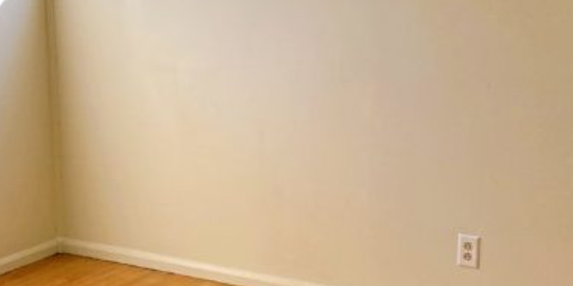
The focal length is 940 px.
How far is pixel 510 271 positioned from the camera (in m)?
3.35

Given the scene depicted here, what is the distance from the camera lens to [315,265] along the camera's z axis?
371cm

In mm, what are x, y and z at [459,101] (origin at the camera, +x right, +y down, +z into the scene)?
(588, -145, 3315)

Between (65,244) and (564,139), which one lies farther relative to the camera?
(65,244)

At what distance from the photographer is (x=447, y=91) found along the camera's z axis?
3.33m

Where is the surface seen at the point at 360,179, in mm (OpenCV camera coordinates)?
(267, 133, 3546)

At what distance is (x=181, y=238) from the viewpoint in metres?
4.00

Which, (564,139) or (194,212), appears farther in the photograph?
(194,212)

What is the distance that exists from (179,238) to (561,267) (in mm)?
1538

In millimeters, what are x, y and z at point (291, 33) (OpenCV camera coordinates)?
(16, -412, 3563)

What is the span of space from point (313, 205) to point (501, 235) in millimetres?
707

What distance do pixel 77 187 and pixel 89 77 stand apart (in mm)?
515

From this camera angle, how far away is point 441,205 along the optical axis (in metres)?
3.42

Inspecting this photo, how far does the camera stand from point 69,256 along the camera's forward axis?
4.25 meters

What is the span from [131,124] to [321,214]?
0.93m

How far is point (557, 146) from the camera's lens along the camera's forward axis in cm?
320

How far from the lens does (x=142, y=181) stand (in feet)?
13.2

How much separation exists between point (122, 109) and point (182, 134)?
32cm

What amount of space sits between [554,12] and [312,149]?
101cm

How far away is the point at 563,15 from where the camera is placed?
3109 mm
